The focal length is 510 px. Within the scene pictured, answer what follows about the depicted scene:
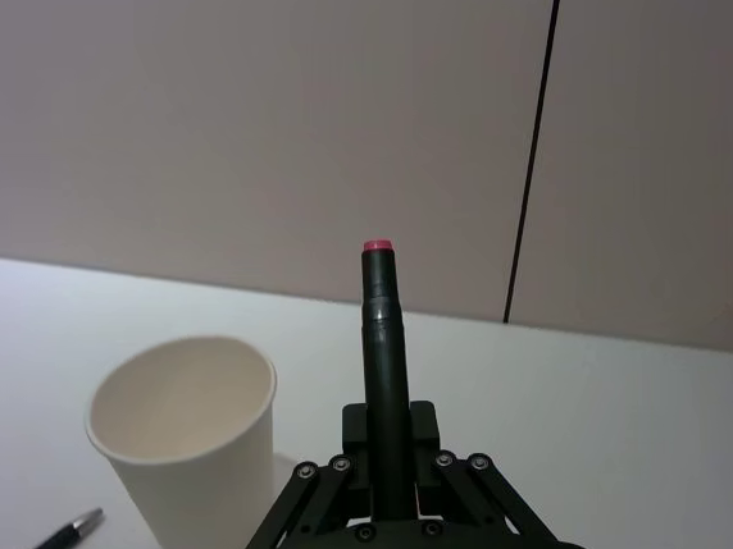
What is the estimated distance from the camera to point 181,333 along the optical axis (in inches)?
18.76

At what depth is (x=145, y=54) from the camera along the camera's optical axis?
0.435 metres

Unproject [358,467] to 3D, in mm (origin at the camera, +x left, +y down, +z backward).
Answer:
(2, 58, -151)

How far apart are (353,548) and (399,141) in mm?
356

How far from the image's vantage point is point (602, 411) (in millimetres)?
390

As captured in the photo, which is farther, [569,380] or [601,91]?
[569,380]

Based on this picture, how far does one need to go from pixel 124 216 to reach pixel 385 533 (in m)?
0.506

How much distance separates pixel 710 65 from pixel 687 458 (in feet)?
0.898

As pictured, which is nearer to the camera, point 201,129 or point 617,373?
point 617,373

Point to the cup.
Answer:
(187, 448)

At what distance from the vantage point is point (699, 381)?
41.5 cm

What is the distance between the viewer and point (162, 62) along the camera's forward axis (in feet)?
1.430

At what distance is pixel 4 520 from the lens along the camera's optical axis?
31.7cm

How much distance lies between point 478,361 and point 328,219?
18.8 cm

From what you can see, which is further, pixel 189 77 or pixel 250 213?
pixel 250 213

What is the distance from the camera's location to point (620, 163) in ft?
1.256

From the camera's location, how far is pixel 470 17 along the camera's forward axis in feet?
1.179

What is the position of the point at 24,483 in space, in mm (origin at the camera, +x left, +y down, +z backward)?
(227, 139, -339)
